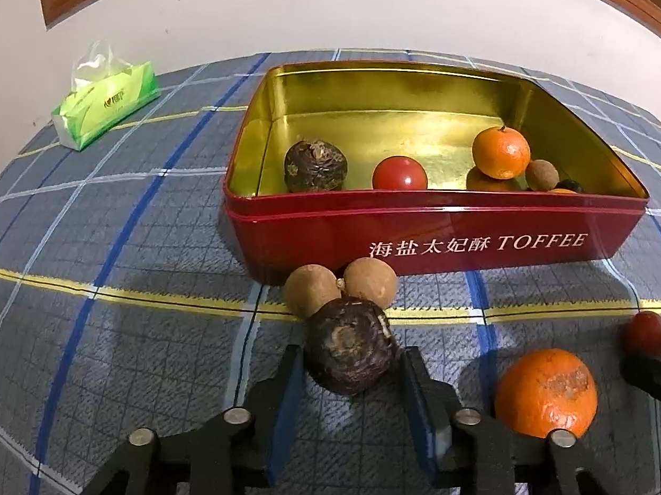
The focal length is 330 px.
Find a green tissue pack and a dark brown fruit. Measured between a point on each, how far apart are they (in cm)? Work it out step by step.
Green tissue pack: pixel (105, 102), depth ≈ 25.9 cm
Dark brown fruit: pixel (316, 166), depth ≈ 17.5 cm
Offset in the image plane ≈ 29.6 cm
Depth offset = 25.9 − 17.5 = 8.4 cm
Total distance = √(offset in the image plane² + depth offset²) = √(29.6² + 8.4²) = 30.8 cm
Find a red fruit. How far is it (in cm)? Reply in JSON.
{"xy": [399, 174], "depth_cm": 16.5}
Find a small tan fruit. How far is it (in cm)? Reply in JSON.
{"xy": [542, 175], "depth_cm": 18.4}
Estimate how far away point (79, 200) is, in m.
0.202
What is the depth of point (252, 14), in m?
0.446
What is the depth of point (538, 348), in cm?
12.9
